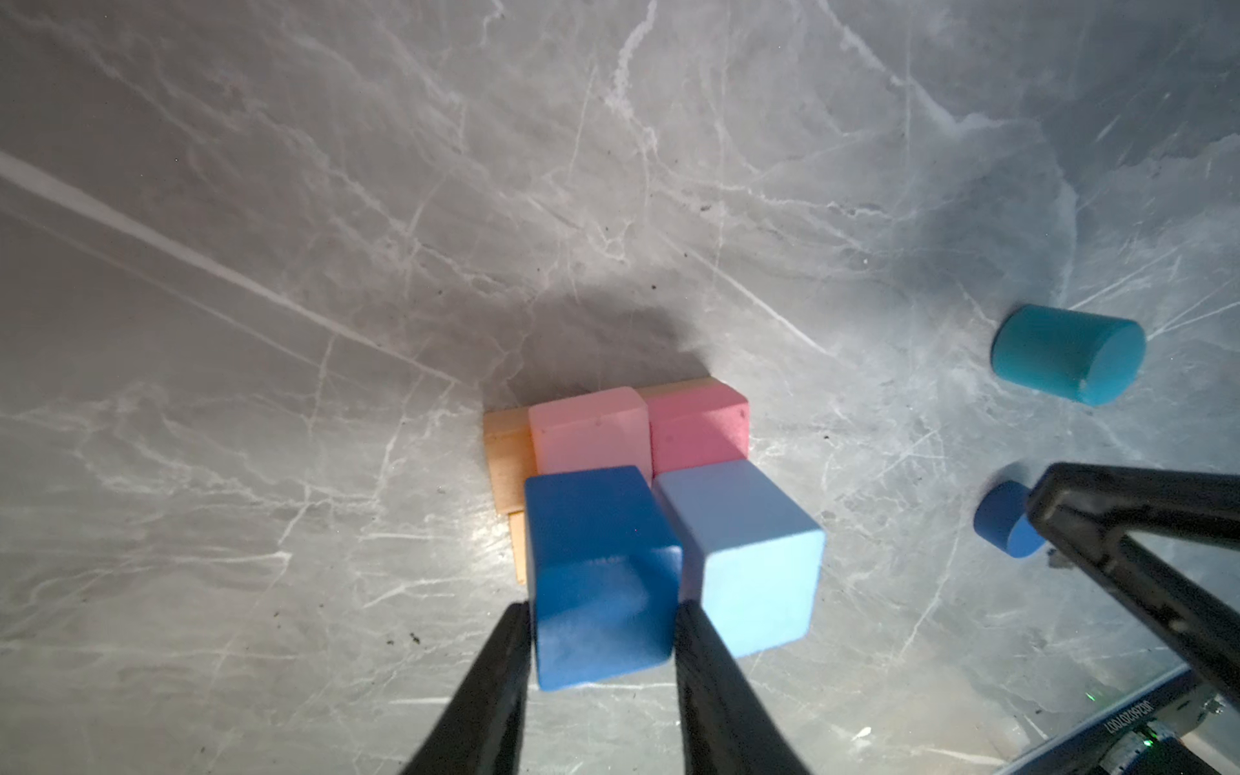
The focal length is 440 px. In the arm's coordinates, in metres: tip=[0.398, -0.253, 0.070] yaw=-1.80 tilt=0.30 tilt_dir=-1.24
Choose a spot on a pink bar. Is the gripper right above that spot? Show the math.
Pink bar: pixel (586, 430)
Where the gripper would land: (600, 631)
Error right in the picture ~ 0.002 m
Error up in the picture ~ 0.033 m
Picture right, in the arm's axes = (cos(yaw), sin(yaw)) = (cos(-1.80), sin(-1.80)) = (-0.227, -0.974)
Picture up, in the arm's axes = (-sin(yaw), cos(yaw)) = (0.974, -0.227)
Move = error right * picture right + error up * picture up = 0.002 * (-0.227, -0.974) + 0.033 * (0.974, -0.227) = (0.032, -0.009) m
Goal = tip + move = (0.398, -0.253) + (0.032, -0.009) = (0.430, -0.262) m
Length of the move = sqrt(0.032**2 + (-0.009)**2) = 0.033 m
Lined up (within 0.02 m)? 0.033 >= 0.02, so no
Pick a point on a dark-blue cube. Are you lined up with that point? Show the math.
Dark-blue cube: pixel (598, 557)
Where the gripper would land: (600, 631)
Error right in the picture ~ -0.002 m
Error up in the picture ~ 0.022 m
Picture right, in the arm's axes = (cos(yaw), sin(yaw)) = (cos(-1.80), sin(-1.80)) = (-0.227, -0.974)
Picture up, in the arm's axes = (-sin(yaw), cos(yaw)) = (0.974, -0.227)
Move = error right * picture right + error up * picture up = -0.002 * (-0.227, -0.974) + 0.022 * (0.974, -0.227) = (0.022, -0.003) m
Goal = tip + move = (0.398, -0.253) + (0.022, -0.003) = (0.420, -0.256) m
Length of the move = sqrt(0.022**2 + (-0.003)**2) = 0.022 m
Lined up (within 0.02 m)? 0.022 >= 0.02, so no
